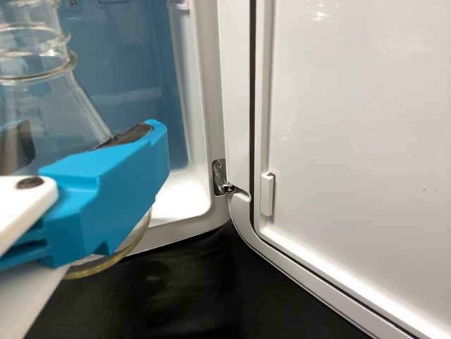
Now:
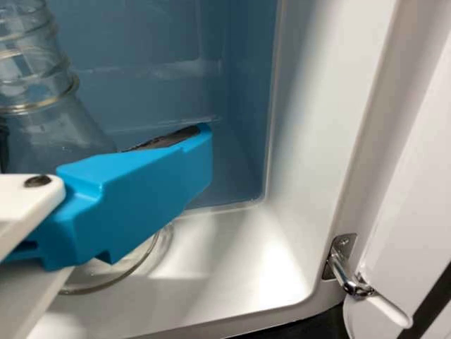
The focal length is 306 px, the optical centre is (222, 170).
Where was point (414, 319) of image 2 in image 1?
[250, 193]
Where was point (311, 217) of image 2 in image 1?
[203, 156]
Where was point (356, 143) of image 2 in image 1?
[203, 100]
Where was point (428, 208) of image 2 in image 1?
[236, 127]
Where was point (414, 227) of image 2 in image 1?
[235, 139]
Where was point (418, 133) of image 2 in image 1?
[224, 90]
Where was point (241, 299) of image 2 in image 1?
[169, 216]
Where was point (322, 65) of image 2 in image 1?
[188, 66]
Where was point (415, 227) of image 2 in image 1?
[236, 139]
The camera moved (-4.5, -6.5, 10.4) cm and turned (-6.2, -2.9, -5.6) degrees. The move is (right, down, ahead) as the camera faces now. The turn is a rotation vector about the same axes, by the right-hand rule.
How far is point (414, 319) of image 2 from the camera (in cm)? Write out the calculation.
In image 1: (250, 193)
Lens distortion: small
Corrected for the turn = (250, 193) rotated by (6.2, 2.9, 5.6) degrees = (265, 163)
Shift in y = 163 - 319 = -156 px
Pixels from centre = 163 - 170 = -7 px
Depth = (focal length · move down - pixels from centre · move ahead) / shift = (306 · (-6.5) - (-7) · 10.4) / (-156) = (-1989 - (-72.8)) / (-156) = -1916.2 / (-156) = 12.3 cm
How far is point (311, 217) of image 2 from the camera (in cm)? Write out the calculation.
In image 1: (203, 156)
Lens distortion: small
Corrected for the turn = (203, 156) rotated by (6.2, 2.9, 5.6) degrees = (221, 122)
Shift in y = 122 - 217 = -95 px
Pixels from centre = 122 - 170 = -48 px
Depth = (focal length · move down - pixels from centre · move ahead) / shift = (306 · (-6.5) - (-48) · 10.4) / (-95) = (-1989 - (-499.2)) / (-95) = -1489.8 / (-95) = 15.7 cm
